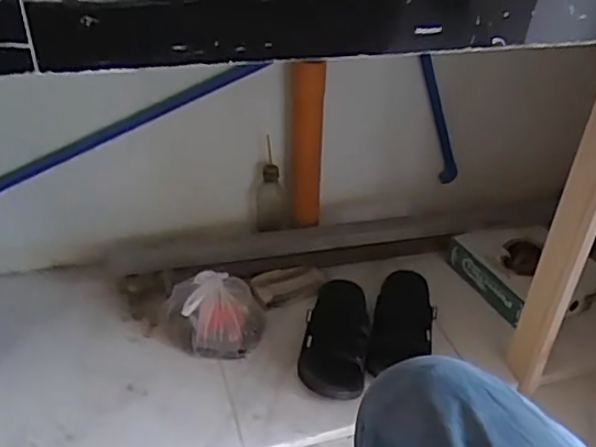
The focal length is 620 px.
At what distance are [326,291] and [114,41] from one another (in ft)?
2.274

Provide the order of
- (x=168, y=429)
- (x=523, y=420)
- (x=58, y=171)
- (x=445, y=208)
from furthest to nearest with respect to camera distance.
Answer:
(x=445, y=208), (x=58, y=171), (x=168, y=429), (x=523, y=420)

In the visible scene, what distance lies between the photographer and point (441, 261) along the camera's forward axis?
3.904 feet

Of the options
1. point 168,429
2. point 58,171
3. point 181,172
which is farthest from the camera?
point 181,172

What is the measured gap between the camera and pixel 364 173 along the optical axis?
3.877 ft

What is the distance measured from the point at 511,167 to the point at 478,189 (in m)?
0.079

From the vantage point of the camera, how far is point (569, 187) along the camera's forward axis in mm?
800

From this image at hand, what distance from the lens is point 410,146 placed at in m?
1.145

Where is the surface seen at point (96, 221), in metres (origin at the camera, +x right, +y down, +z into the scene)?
(-0.356, -0.003, 1.129)

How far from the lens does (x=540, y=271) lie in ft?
2.940

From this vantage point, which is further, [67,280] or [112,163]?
[67,280]

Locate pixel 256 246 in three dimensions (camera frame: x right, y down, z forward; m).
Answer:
(-0.074, 0.040, 1.121)

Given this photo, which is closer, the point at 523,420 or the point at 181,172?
the point at 523,420

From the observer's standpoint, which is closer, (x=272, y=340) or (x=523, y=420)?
(x=523, y=420)

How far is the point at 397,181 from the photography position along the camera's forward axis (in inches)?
48.43

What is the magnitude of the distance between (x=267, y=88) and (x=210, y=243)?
303mm

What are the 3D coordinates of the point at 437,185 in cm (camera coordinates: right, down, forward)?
(28.5, -7.7, 125.4)

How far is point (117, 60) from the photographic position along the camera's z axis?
1.378 ft

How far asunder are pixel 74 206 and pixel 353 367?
0.543 metres

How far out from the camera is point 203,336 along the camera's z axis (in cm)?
99.4

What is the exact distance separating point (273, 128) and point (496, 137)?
0.418 meters

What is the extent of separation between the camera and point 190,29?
42.3 centimetres

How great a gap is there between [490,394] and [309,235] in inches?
26.54
